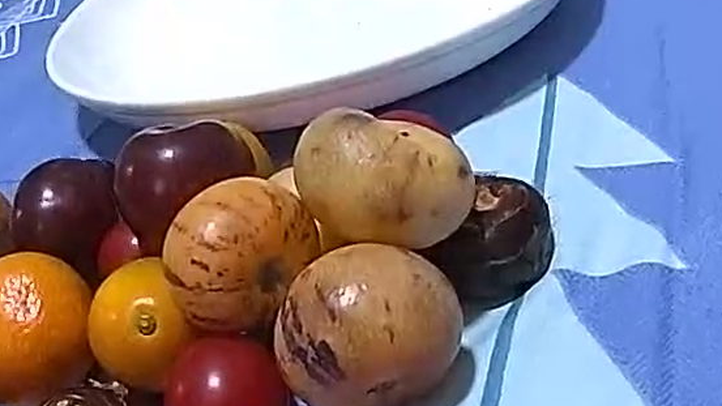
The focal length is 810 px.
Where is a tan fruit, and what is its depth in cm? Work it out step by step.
Pixel: (235, 249)
Edges: (187, 316), (282, 188)
Apparent size = sqrt((282 - 187)^2 + (316 - 188)^2) = 159 px
Real size: about 3.8 cm
Depth = focal length * real size / apparent size = 810 * 3.8 / 159 = 19.4 cm
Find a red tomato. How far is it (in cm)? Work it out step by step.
Pixel: (227, 402)
Edges: (165, 402), (289, 402)
Apparent size = 289 - 165 = 124 px
Real size: about 3.0 cm
Depth = focal length * real size / apparent size = 810 * 3.0 / 124 = 19.6 cm
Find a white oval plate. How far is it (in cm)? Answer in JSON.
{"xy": [315, 1], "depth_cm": 38.9}
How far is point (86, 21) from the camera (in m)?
0.394
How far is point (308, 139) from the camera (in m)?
0.194
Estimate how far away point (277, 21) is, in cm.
38.5
